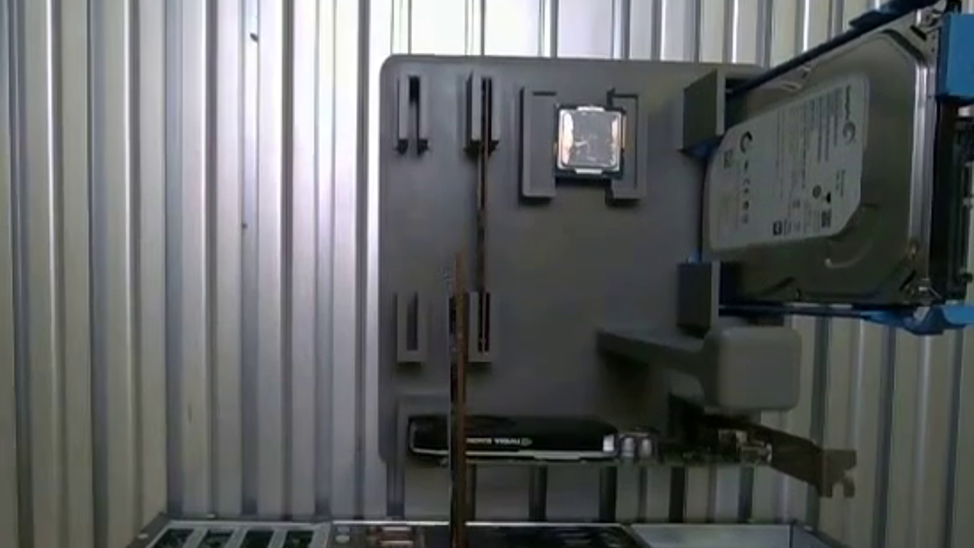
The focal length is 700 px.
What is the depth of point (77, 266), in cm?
36.5
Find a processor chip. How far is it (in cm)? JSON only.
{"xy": [588, 139], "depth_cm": 35.3}
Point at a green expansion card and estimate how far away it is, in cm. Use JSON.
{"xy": [604, 442], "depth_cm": 30.6}
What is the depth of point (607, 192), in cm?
36.5
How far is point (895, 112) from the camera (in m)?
0.237
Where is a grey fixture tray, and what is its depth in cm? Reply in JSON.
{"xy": [550, 343], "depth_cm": 37.0}
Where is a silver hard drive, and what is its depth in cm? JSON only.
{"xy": [822, 165], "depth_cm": 27.2}
